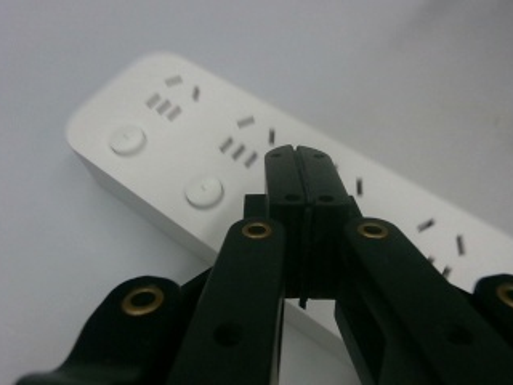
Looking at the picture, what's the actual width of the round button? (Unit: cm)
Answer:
1.4
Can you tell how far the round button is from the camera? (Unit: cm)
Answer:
13.6
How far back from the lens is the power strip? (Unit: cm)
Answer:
15.1
